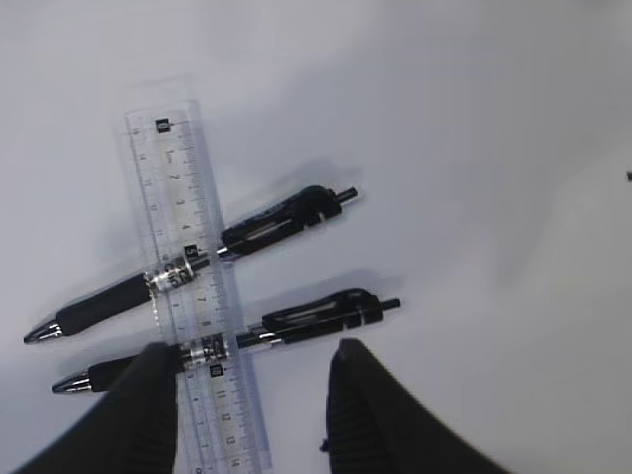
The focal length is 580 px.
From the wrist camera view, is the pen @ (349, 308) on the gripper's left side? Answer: No.
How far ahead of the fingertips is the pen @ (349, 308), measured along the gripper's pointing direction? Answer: Close to 4.2 in.
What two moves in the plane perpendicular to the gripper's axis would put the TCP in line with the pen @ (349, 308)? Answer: You'd move 1.7 in to the right and 2.1 in down.
